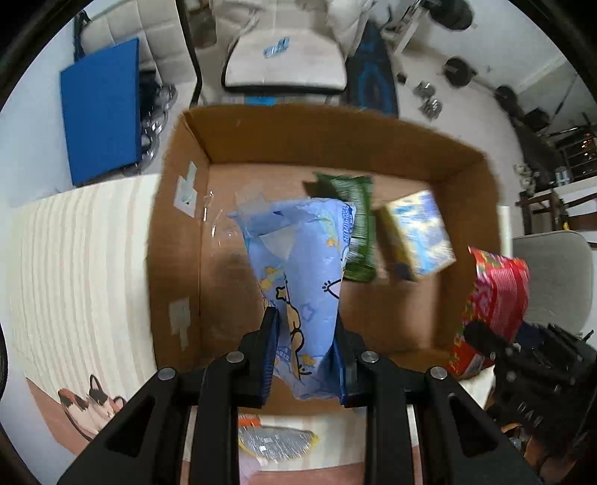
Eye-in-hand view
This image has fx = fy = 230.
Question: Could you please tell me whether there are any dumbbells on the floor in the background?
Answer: Yes, there are.

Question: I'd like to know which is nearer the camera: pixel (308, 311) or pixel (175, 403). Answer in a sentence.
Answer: From the camera's viewpoint, the closer of pixel (308, 311) and pixel (175, 403) is pixel (175, 403).

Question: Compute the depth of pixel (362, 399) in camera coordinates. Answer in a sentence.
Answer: Along the camera's viewing axis, pixel (362, 399) is 0.064 m out.

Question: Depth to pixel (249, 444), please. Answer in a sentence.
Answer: Seen from the camera, pixel (249, 444) lies at a depth of 0.233 m.

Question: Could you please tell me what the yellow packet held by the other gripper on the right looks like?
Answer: The packet at the gripper on the right is actually mostly red, with a shiny, crinkled wrapper.

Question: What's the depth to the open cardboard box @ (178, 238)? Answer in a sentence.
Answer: Looking through the camera, the open cardboard box @ (178, 238) is about 0.186 m away.

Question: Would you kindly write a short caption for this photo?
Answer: A black gripper holds a patterned packet above a cardboard box on a table.

